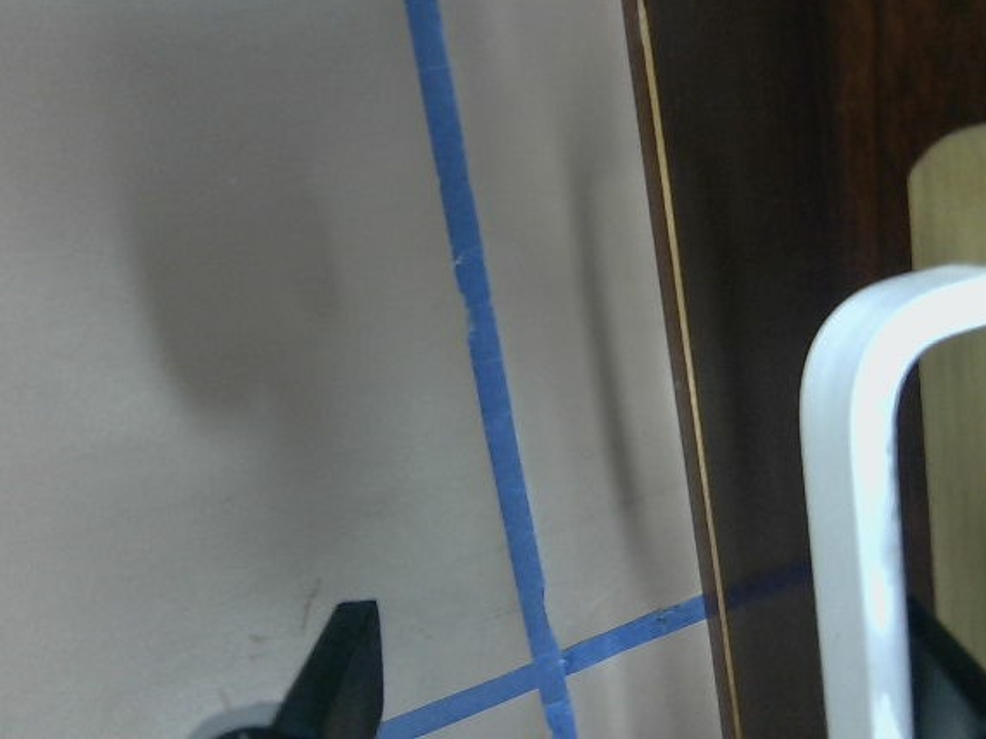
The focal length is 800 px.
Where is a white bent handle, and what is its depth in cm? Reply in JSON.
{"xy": [865, 349], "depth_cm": 13.2}
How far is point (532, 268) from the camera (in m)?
0.258
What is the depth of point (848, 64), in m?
0.169
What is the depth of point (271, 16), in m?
0.222
